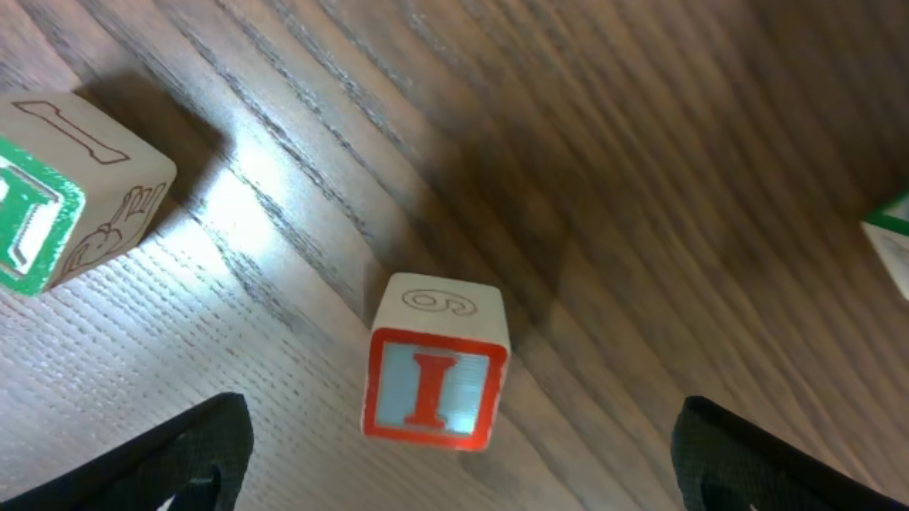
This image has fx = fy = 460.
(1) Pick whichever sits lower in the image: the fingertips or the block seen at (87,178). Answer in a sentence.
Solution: The fingertips are lower in the image.
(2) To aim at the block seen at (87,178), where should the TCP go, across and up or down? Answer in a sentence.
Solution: The move is 72 mm to the left and 47 mm up.
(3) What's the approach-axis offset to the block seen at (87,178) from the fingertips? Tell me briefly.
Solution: Approximately 16 mm.
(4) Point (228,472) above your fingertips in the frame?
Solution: No.
